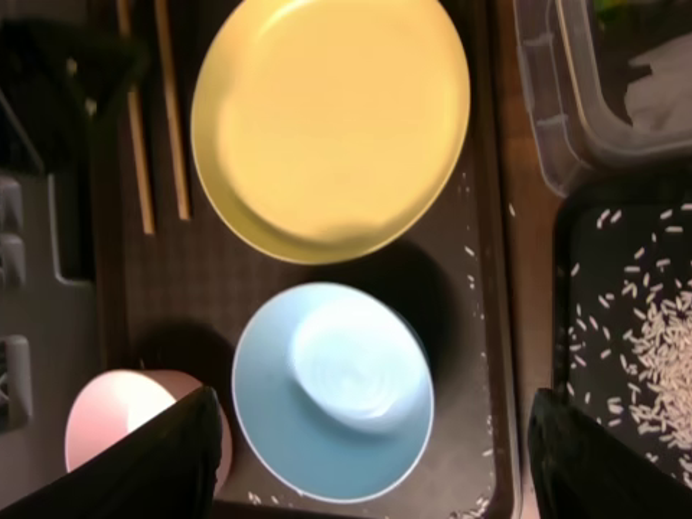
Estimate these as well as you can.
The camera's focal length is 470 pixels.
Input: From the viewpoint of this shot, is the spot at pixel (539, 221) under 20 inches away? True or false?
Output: True.
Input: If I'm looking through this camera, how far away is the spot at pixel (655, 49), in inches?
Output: ~8.5 inches.
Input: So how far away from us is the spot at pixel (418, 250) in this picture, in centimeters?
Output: ~28.0 centimeters.
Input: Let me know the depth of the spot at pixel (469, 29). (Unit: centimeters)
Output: ~26.5 centimeters.
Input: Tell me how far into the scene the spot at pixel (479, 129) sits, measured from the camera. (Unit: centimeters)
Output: ~26.3 centimeters.
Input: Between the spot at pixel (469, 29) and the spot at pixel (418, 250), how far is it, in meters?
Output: ~0.131 meters.
